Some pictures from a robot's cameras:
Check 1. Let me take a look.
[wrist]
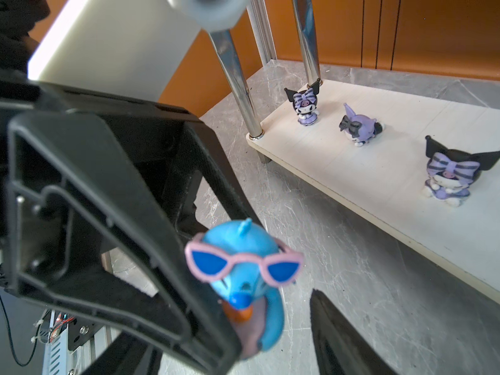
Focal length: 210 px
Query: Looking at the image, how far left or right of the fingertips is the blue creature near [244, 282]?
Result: right by 0.2 centimetres
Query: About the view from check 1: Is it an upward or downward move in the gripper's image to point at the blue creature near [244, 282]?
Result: up
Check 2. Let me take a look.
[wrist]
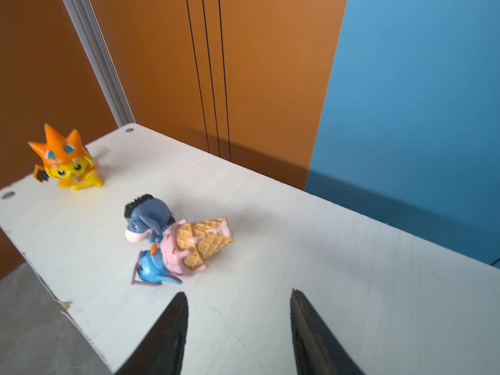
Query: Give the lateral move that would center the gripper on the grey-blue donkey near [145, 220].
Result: left by 7.2 centimetres
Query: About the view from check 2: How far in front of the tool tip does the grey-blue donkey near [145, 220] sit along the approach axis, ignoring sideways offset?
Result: 7.4 centimetres
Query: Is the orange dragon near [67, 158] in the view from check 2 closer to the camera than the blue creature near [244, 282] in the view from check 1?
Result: no
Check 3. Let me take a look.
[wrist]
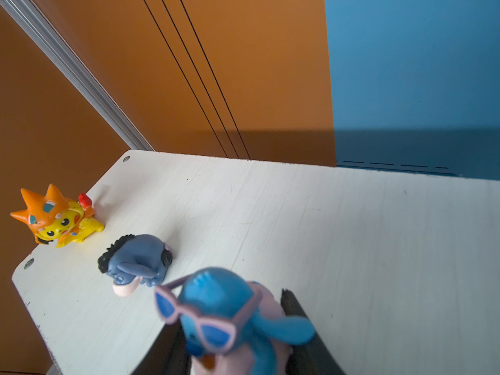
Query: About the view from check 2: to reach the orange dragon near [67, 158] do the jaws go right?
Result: no
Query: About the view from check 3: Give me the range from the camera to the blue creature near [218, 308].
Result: 6.4 centimetres
